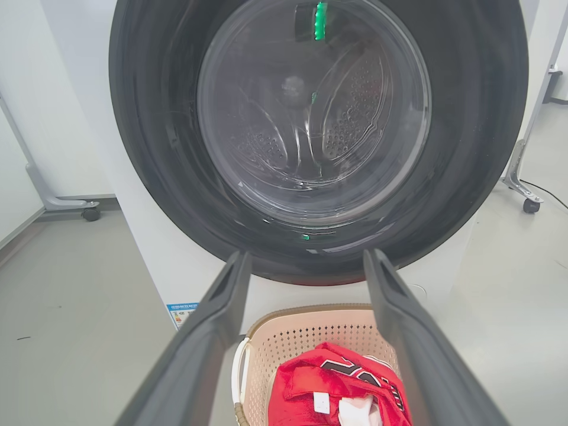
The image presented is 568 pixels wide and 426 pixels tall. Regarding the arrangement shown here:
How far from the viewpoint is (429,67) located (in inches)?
13.10

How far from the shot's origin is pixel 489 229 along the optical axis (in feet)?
2.93

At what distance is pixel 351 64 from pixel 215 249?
32.8cm

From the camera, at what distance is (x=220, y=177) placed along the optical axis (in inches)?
17.19

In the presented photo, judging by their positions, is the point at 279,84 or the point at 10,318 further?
the point at 10,318

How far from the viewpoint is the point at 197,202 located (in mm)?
418

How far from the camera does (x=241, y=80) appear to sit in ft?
1.29

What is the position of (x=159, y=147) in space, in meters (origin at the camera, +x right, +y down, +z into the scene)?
(-0.156, -0.083, 0.373)

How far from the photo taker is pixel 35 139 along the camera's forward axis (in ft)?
2.95

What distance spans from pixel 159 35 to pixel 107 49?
73mm

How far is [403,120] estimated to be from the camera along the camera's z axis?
1.289ft

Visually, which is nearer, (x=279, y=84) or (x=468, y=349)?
(x=279, y=84)

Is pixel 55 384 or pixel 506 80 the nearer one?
pixel 506 80

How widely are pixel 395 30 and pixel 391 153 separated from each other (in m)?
0.16

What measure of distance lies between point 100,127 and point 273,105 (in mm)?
231

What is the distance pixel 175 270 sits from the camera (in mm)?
517

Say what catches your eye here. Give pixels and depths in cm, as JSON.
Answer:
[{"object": "door", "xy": [161, 148], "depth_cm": 37.4}]

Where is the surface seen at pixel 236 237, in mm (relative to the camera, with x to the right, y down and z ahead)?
(-69, 38, 440)
